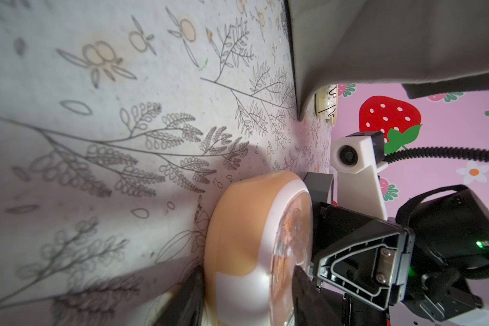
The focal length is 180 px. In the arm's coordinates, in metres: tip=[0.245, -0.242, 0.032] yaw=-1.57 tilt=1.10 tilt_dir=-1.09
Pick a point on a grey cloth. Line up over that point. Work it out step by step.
Grey cloth: pixel (360, 41)
Where the gripper would land: (214, 260)
Gap right in the picture: about 0.140 m
Gap up in the picture: about 0.168 m
Picture right, in the arm's axes = (cos(yaw), sin(yaw)) = (cos(-1.57), sin(-1.57)) = (0.001, -1.000)
Picture up, in the arm's axes = (-sin(yaw), cos(yaw)) = (1.000, 0.001)
Move = gap right * picture right + gap up * picture up = 0.140 * (0.001, -1.000) + 0.168 * (1.000, 0.001) = (0.168, -0.140) m
Target = tip + move = (0.245, -0.242) + (0.168, -0.140) = (0.413, -0.382) m
Distance to move = sqrt(0.168^2 + (-0.140)^2) = 0.219 m
Already lined up (within 0.02 m)? 0.219 >= 0.02, so no
